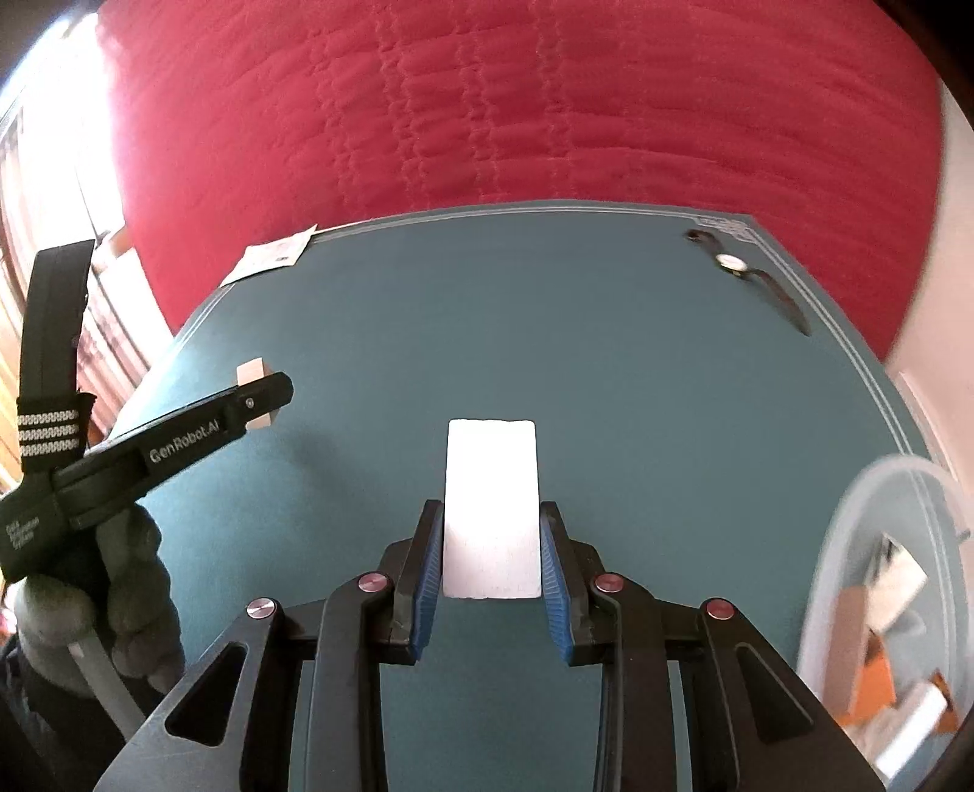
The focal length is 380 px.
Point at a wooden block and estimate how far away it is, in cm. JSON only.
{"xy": [255, 370], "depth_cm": 18.2}
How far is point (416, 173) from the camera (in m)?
0.429
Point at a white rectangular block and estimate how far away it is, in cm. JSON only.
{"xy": [492, 537], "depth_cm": 10.6}
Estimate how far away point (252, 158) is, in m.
0.402
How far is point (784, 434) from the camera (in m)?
0.176
